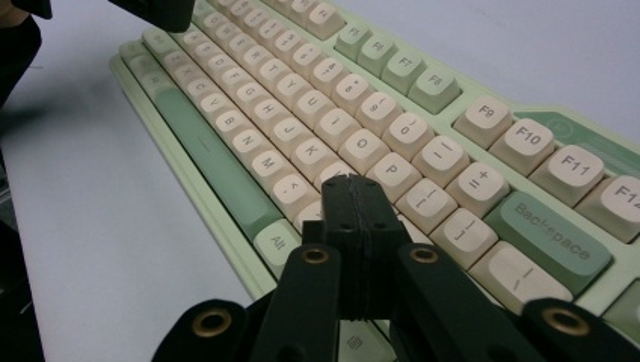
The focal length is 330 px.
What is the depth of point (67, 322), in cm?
16.0
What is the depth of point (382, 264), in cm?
7.5
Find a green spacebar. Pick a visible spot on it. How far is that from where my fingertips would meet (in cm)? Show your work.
Where the fingertips would meet: at (345, 199), depth ~ 11.2 cm
Green spacebar: at (254, 211), depth ~ 14.4 cm
Ahead = object depth - fingertip depth = 14.4 - 11.2 = 3.2 cm
Right of the fingertips ~ -3.7 cm
Down from the fingertips ~ 0.7 cm
Distance = sqrt(ahead**2 + right**2 + down**2) = sqrt(3.2**2 + (-3.7)**2 + 0.7**2) = 4.9 cm
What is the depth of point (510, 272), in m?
0.110
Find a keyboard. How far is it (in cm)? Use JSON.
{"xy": [286, 98], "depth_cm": 17.6}
